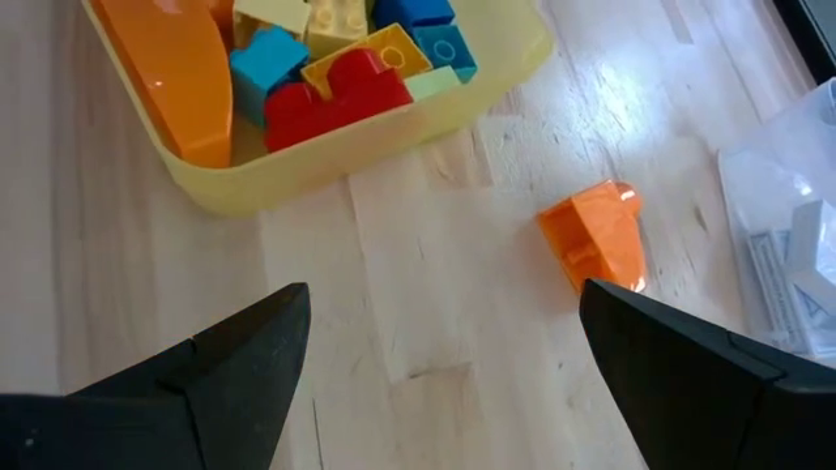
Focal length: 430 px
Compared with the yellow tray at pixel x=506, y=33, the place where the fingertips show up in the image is lower.
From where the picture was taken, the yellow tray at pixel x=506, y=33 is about 225 mm away.
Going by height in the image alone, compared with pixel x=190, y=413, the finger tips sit higher.
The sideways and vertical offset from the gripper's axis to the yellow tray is 36 mm right and 75 mm up.
